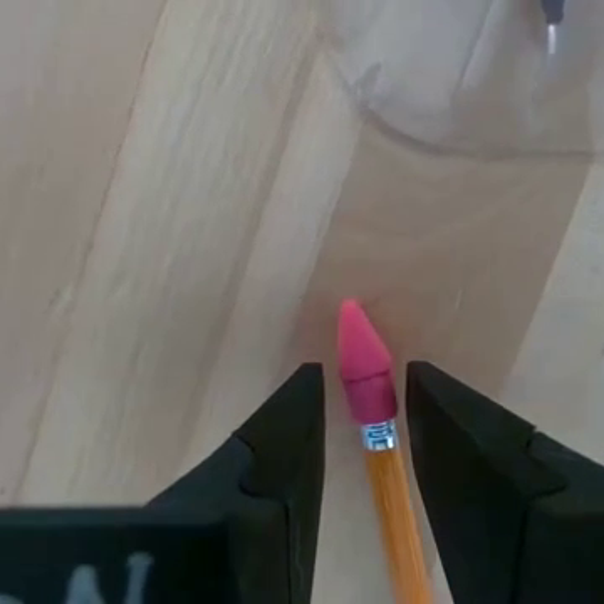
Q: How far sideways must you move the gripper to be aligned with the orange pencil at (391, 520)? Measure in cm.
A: 0.6 right
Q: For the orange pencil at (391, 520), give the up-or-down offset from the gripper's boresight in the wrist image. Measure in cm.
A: 2.8 down
